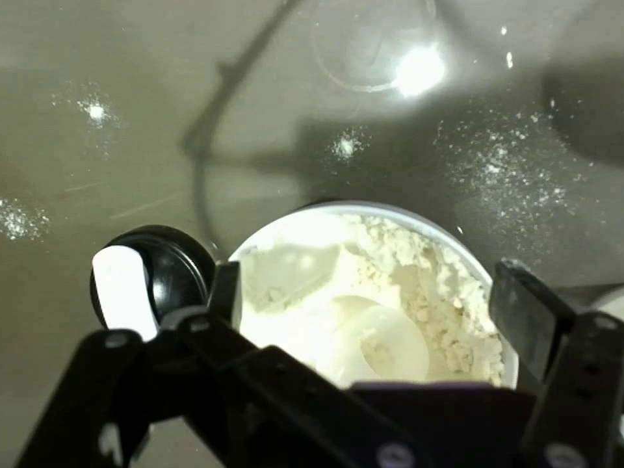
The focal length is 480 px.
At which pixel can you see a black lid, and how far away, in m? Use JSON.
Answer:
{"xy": [179, 266], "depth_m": 0.310}

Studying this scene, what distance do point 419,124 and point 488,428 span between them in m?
0.222

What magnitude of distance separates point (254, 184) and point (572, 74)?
189 millimetres

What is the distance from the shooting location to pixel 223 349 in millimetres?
104

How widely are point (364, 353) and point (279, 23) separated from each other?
206 mm

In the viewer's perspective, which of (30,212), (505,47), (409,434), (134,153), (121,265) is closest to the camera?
(409,434)

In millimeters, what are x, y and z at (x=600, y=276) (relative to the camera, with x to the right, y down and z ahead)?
(166, 25, 288)

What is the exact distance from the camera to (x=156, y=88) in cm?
30.5

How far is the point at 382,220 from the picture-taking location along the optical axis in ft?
0.783

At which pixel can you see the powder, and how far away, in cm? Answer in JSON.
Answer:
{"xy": [439, 292], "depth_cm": 25.3}

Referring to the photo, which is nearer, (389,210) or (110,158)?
(389,210)

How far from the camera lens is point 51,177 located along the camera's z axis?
1.097 feet

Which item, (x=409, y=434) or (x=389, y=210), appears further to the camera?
(x=389, y=210)

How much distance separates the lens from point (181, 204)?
0.323 metres

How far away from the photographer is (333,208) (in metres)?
0.241

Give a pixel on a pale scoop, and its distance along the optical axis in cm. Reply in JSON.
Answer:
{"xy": [404, 342], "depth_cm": 28.7}

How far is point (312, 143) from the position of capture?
0.975 ft

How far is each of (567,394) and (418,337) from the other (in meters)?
0.199

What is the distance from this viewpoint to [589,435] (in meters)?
0.075

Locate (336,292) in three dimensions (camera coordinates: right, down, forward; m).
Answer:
(0.014, 0.035, 0.289)
